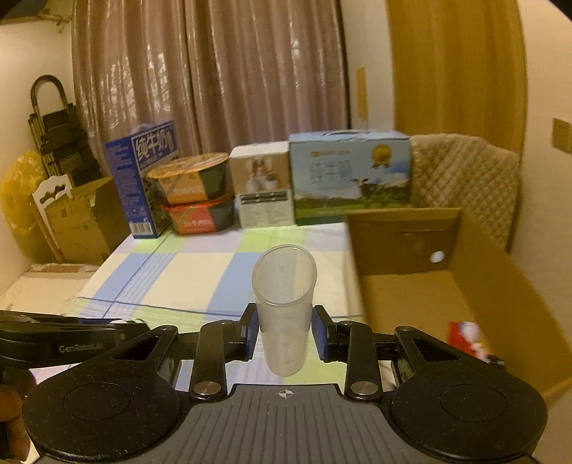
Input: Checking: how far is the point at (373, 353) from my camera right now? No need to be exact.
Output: about 7 centimeters
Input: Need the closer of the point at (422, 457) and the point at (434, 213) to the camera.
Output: the point at (422, 457)
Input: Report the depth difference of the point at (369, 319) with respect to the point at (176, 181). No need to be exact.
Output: about -17 centimeters
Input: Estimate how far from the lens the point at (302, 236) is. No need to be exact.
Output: about 60 centimeters
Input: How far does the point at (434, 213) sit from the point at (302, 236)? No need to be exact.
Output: about 30 centimeters
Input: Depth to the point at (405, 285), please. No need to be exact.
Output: about 43 centimeters
